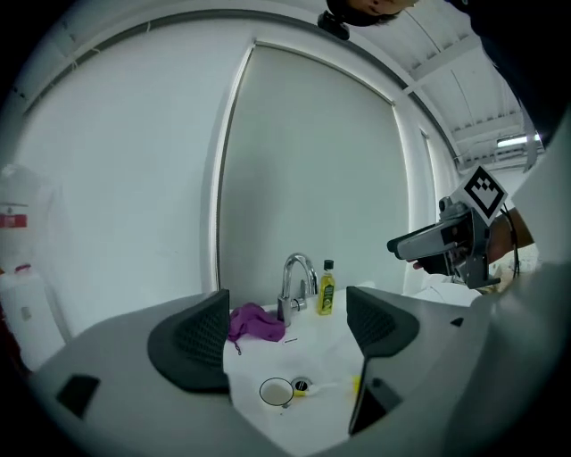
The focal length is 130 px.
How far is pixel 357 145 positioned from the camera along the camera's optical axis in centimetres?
70.7

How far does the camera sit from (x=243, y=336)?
317 mm

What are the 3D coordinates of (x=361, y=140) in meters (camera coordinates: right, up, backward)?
(0.485, 0.559, -0.723)

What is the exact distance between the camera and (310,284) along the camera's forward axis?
0.905 feet

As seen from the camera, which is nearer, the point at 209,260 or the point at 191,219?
the point at 191,219

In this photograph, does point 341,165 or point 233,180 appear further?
point 341,165

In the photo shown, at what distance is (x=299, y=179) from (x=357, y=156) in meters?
0.432

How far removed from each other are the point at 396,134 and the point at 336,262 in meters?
1.289

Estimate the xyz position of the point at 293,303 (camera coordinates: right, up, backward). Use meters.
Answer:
(0.023, -0.253, -0.409)

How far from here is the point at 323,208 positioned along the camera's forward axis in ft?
2.040

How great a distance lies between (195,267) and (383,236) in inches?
37.86

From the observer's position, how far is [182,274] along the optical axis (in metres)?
0.339

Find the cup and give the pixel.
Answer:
(277,392)

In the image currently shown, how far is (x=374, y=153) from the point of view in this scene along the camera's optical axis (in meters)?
0.750

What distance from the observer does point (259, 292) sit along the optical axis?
53.6 centimetres

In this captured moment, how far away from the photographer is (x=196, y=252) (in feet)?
1.169

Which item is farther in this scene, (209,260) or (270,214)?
(270,214)

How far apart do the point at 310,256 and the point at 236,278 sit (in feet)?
1.098
